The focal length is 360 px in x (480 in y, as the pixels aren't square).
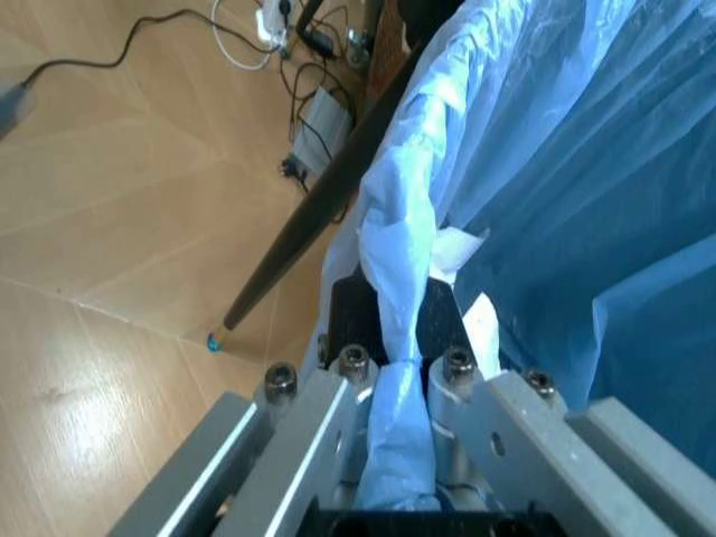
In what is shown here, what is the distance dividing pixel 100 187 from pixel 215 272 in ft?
0.92

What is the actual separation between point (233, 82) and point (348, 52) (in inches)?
18.51

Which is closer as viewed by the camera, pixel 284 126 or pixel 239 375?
pixel 239 375

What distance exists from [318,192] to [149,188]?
0.57 meters

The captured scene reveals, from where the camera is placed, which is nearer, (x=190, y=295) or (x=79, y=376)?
(x=79, y=376)

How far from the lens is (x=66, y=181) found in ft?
2.50

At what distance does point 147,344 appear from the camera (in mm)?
756

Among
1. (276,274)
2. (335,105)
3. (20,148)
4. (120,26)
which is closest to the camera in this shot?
(276,274)

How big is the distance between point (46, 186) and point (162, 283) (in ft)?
0.87

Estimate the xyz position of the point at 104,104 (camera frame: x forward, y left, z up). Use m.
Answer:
(0.847, 0.599, 0.297)

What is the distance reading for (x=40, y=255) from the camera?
0.70 metres

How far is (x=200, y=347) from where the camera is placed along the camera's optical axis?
0.81m

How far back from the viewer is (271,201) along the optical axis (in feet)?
3.32

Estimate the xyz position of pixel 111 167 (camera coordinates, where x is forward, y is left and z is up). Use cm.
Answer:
(81.7, 56.1, 17.9)

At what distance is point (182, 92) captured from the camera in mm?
962

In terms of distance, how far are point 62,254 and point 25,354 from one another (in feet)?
0.51

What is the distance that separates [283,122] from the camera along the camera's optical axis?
1.11 meters

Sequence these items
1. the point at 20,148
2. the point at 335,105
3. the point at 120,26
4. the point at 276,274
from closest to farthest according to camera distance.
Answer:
1. the point at 276,274
2. the point at 20,148
3. the point at 120,26
4. the point at 335,105

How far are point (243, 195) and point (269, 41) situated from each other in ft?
1.45

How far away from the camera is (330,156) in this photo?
111.0 cm

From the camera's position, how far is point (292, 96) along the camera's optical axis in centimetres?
116.1

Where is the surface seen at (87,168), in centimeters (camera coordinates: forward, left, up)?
(79.0, 59.5, 17.2)

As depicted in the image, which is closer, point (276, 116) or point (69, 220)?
point (69, 220)
